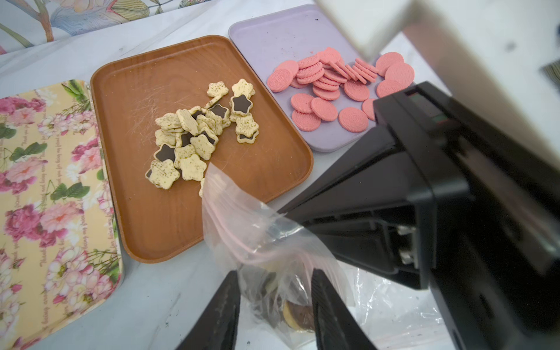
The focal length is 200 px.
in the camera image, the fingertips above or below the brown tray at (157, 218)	below
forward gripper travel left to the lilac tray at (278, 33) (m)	0.39
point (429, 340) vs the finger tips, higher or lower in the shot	lower
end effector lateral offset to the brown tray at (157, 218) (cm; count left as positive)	13
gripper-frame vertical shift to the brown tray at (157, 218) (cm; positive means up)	-5
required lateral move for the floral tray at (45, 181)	left
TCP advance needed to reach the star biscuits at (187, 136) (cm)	16
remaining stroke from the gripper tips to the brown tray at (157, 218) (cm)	10
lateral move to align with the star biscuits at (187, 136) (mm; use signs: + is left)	107
